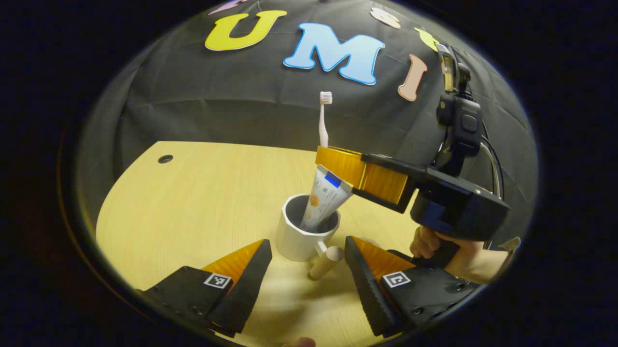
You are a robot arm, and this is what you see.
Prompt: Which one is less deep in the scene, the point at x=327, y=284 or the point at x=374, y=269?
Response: The point at x=374, y=269

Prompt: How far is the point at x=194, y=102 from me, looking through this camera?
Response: 432 millimetres

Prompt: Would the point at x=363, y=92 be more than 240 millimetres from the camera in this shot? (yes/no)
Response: Yes

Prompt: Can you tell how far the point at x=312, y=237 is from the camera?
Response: 172 millimetres

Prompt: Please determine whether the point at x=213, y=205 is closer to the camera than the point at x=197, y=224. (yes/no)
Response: No

